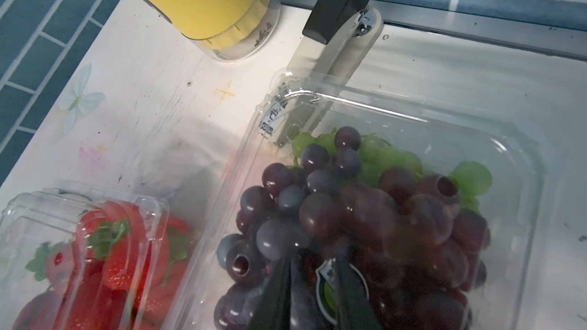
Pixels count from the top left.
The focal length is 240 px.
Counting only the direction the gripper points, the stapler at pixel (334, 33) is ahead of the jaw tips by 13.2cm.
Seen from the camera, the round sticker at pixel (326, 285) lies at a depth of 9.5cm.
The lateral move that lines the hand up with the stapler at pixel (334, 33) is 2.1cm to the right.
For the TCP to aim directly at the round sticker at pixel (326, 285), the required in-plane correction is 0.8cm to the right and 0.6cm down.
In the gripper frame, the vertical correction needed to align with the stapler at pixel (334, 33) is 6.9cm up.
